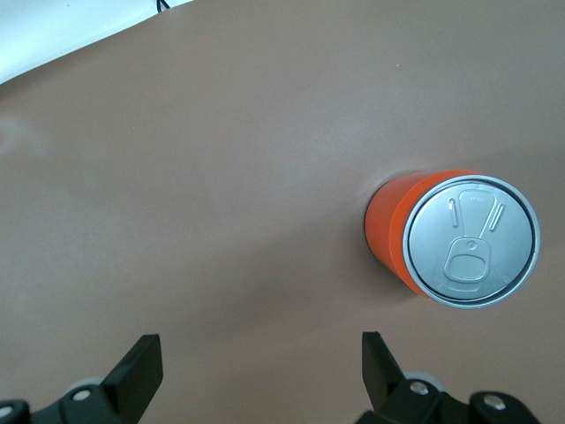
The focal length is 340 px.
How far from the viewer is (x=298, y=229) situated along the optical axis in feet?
2.057

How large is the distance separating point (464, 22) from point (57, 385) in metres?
1.021

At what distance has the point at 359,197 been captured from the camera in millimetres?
616

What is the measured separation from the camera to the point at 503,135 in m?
0.591

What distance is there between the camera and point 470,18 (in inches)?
22.73

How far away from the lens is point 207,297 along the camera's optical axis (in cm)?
64.7

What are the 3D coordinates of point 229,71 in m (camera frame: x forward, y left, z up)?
(0.608, 0.099, 0.253)

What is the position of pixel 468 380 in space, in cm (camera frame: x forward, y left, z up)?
(63.4, -34.4, -31.3)

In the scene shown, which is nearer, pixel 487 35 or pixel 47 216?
pixel 487 35

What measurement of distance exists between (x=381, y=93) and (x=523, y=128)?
9.94 inches

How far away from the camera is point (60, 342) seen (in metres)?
0.671

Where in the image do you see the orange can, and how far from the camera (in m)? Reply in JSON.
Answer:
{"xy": [450, 238], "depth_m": 0.413}

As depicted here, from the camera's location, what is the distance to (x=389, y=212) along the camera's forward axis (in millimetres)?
474

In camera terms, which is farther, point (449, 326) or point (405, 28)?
point (449, 326)

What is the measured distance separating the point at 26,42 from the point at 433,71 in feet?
2.424

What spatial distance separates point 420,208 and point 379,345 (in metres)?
0.305

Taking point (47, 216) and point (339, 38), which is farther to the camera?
point (47, 216)

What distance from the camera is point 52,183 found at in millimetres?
644
